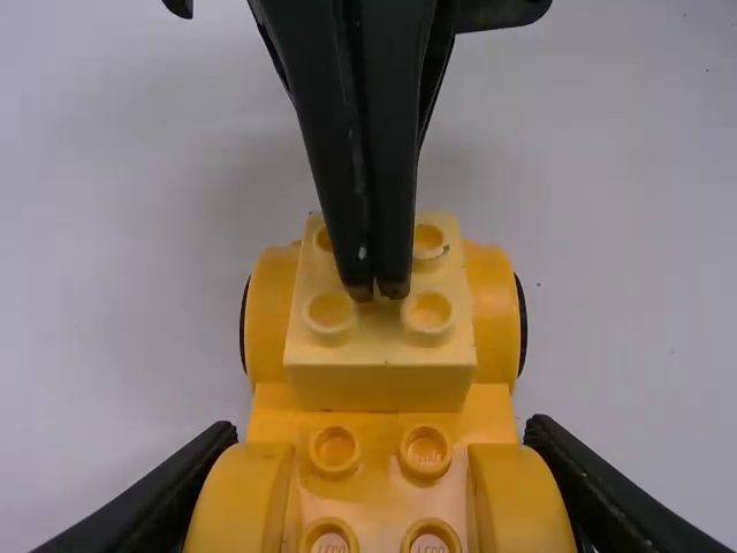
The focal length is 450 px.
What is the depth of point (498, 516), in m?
0.065
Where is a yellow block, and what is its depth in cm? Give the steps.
Pixel: (382, 354)
Edges: (290, 312), (470, 312)
Size in the image = 470 - 290 = 180 px
Physical size ~ 3.1 cm
Depth = focal length * physical size / size in the image = 450 * 3.1 / 180 = 7.8 cm
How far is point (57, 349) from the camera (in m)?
0.119
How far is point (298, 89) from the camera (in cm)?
6.0
